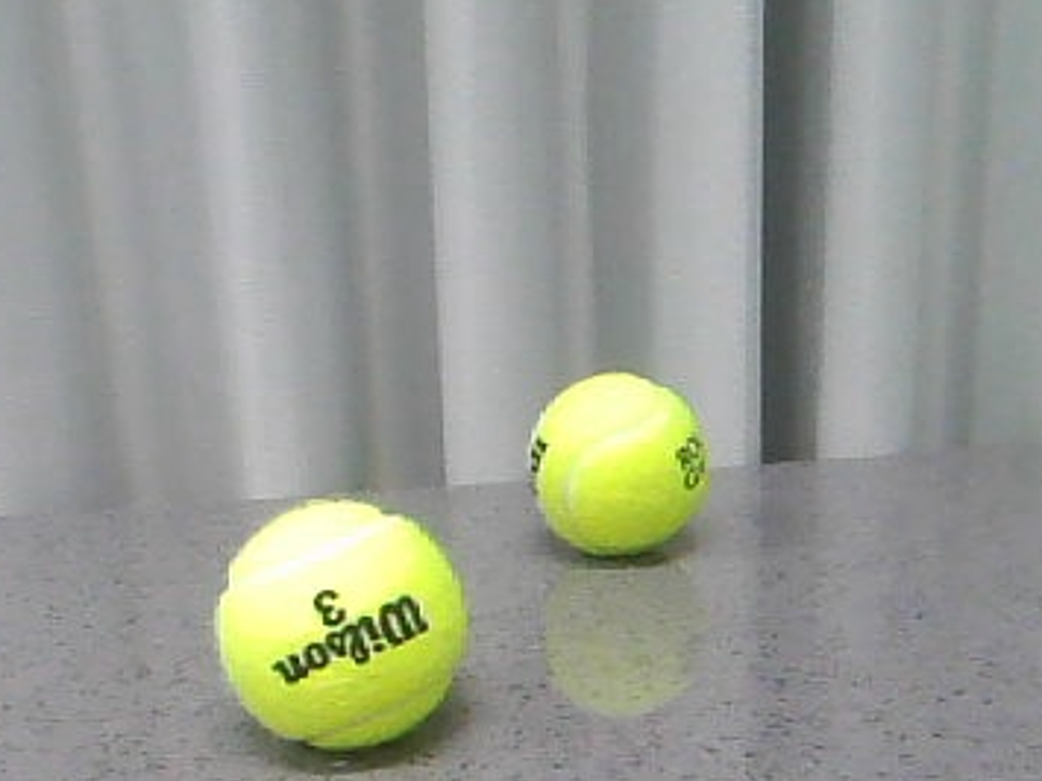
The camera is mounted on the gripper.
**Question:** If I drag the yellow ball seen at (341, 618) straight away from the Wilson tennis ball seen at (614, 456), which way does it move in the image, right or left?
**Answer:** left

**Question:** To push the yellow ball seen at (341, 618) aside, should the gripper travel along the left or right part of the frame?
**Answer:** left

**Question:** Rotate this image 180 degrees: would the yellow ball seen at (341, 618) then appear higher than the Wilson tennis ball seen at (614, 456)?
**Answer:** yes

